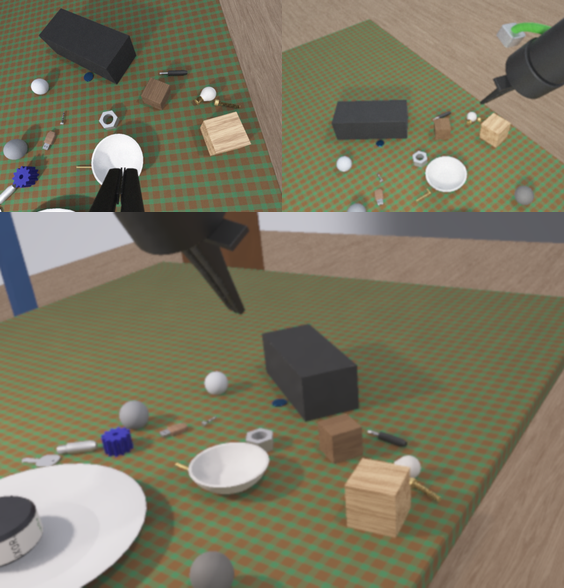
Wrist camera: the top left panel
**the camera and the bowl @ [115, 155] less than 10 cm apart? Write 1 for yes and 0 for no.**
0

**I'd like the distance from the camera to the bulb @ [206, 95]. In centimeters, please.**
Its depth is about 33.3 cm.

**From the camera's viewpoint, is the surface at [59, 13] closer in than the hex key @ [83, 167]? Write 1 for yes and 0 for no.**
0

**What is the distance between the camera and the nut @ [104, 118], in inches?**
I'd estimate 14.5 in.

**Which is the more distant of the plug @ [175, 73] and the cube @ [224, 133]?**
Probably the plug.

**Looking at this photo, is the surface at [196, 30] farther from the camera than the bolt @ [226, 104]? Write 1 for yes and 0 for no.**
1

